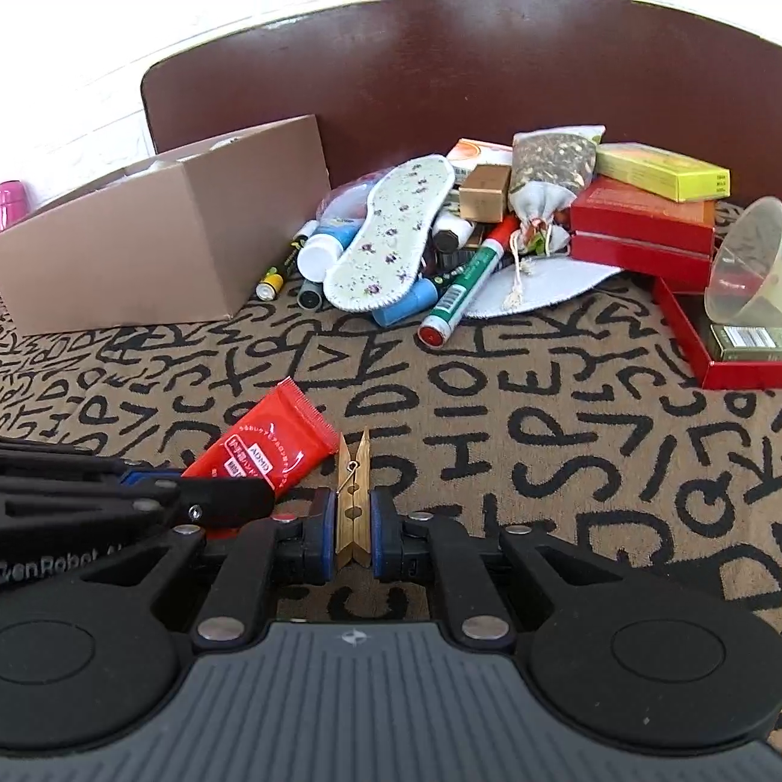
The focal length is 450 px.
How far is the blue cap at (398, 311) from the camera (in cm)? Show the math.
Actual size ≈ 4.4 cm
Edges: (379, 325), (435, 286)
Size in the image = sqrt((435 - 379)^2 + (325 - 286)^2) = 68 px
Distance = focal length * actual size / size in the image = 450 * 4.4 / 68 = 29.1 cm
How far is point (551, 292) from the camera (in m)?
0.253
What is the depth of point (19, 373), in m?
0.328
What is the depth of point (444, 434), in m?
0.194
